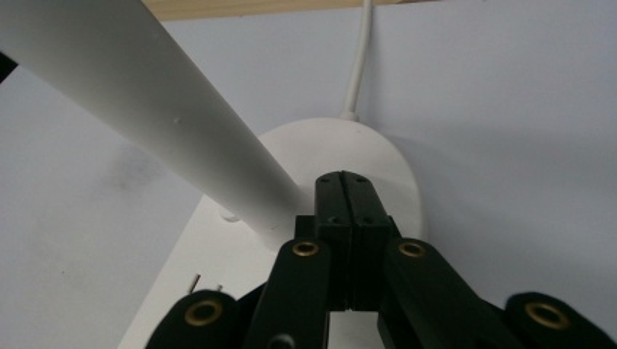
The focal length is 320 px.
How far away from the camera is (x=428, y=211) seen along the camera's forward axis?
136 mm

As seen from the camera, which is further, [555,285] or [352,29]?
[352,29]

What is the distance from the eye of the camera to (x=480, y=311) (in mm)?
52

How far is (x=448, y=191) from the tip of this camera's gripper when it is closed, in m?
0.057

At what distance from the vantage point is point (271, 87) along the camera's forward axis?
0.214 m

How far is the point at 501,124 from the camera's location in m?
0.141

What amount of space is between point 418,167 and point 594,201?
2.50 inches

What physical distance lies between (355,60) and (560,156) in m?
0.112

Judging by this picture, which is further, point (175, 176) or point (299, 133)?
point (175, 176)

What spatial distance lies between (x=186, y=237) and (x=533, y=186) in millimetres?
145

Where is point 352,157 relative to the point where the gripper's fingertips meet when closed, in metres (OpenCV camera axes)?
(0.009, -0.013, 0.016)

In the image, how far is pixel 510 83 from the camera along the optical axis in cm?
14.9

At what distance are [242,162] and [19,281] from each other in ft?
0.792

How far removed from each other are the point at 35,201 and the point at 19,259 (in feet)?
0.174

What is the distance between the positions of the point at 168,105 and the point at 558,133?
148 millimetres

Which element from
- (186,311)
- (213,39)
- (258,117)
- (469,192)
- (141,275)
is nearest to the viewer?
(186,311)

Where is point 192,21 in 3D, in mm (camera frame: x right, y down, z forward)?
(-115, -153, 314)

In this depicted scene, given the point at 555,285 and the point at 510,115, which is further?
the point at 510,115

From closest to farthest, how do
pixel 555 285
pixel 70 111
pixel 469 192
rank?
1. pixel 555 285
2. pixel 469 192
3. pixel 70 111

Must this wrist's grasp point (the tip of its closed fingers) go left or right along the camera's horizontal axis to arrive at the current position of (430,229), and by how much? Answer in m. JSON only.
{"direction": "right", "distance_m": 0.042}

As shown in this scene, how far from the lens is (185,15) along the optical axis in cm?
32.8

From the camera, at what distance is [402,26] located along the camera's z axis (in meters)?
0.195

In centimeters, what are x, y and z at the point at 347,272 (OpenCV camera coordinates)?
(0.9, 2.4, 7.6)

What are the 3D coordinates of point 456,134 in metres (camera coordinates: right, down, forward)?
(0.069, -0.019, 0.147)

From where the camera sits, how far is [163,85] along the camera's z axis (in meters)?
0.060

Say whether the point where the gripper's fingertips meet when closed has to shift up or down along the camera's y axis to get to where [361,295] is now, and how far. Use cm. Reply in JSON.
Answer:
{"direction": "down", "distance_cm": 2.3}

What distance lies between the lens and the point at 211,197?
0.295 ft
